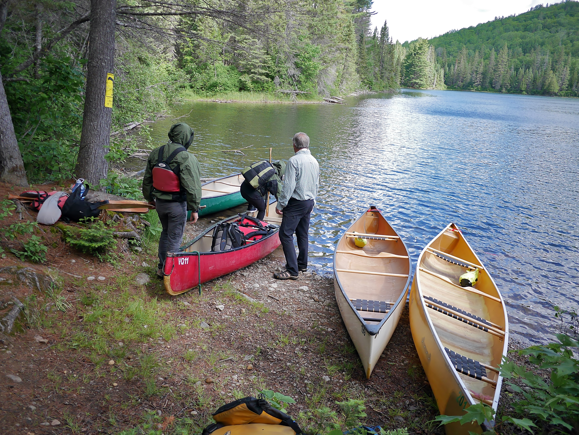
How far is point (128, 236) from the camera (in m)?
4.438
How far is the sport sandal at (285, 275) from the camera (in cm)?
578.0
